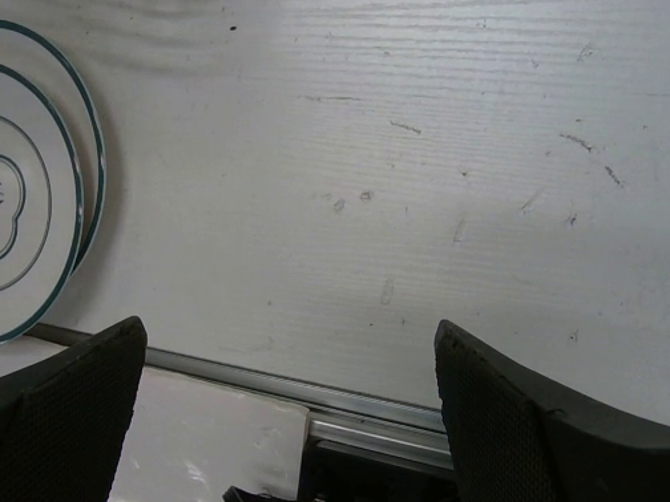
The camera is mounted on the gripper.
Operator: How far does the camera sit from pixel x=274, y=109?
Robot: Close to 0.284 m.
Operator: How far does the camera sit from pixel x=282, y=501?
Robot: Close to 0.285 m.
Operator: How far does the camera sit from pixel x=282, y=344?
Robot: Close to 0.294 m.
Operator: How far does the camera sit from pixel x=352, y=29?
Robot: Close to 0.269 m.
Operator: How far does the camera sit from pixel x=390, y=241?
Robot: Close to 0.273 m.
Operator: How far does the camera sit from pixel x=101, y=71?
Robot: Close to 0.311 m.
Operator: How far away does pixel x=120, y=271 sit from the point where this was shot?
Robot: Estimated at 0.319 m.
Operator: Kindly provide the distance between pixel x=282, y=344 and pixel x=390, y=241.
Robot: About 0.085 m, straight-line.
